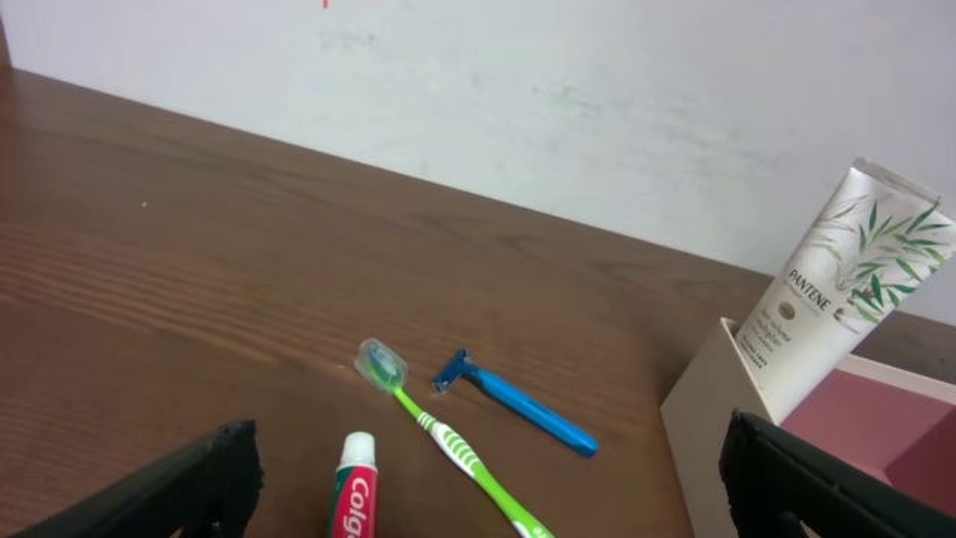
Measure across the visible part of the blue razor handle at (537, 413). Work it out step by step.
Real size ≈ 9.8 cm
Endpoints: (467, 369), (594, 450)
Size in the image = √((594 − 467)² + (450 − 369)²) = 151 px
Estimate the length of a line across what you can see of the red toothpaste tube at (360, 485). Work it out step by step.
Real size ≈ 2.0 cm
Endpoints: (336, 483), (377, 488)
Size in the image = √((377 − 336)² + (488 − 483)²) = 41 px
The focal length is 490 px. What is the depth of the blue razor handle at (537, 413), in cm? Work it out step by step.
Distance = focal length × real size ÷ size in the image = 490 × 9.8 ÷ 151 = 31.8 cm
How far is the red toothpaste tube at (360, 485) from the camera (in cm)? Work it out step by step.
Distance = focal length × real size ÷ size in the image = 490 × 2.0 ÷ 41 = 23.9 cm
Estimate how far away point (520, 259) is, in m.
0.511
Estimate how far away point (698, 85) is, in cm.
53.7
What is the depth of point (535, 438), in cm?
31.7
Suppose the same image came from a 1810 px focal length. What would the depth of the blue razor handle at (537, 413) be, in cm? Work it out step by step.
Distance = focal length × real size ÷ size in the image = 1810 × 9.8 ÷ 151 = 117.5 cm
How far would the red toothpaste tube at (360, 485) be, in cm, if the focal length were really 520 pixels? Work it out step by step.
Distance = focal length × real size ÷ size in the image = 520 × 2.0 ÷ 41 = 25.4 cm
